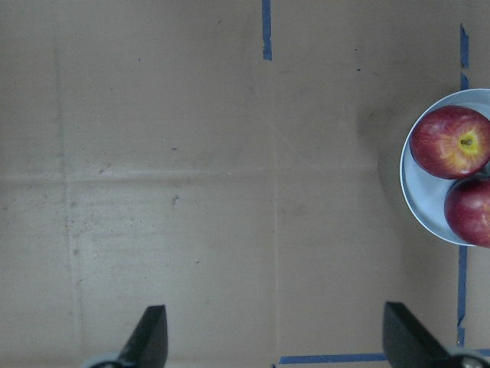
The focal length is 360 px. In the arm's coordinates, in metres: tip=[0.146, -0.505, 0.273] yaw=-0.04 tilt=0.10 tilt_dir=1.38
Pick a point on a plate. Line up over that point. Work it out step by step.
Plate: pixel (420, 201)
Going straight down, the gripper lands at: (255, 230)
Error right in the image ≈ 0.200 m
Error up in the image ≈ 0.031 m
Image right, in the arm's axes = (cos(yaw), sin(yaw)) = (cos(-0.04), sin(-0.04)) = (0.999, -0.040)
Image up, in the arm's axes = (-sin(yaw), cos(yaw)) = (0.040, 0.999)
Move = error right * image right + error up * image up = 0.200 * (0.999, -0.040) + 0.031 * (0.040, 0.999) = (0.201, 0.023) m
Target = tip + move = (0.146, -0.505) + (0.201, 0.023) = (0.347, -0.482) m
Length of the move = sqrt(0.201^2 + 0.023^2) = 0.202 m
Lined up to begin with (within 0.02 m)? 0.202 >= 0.02, so no
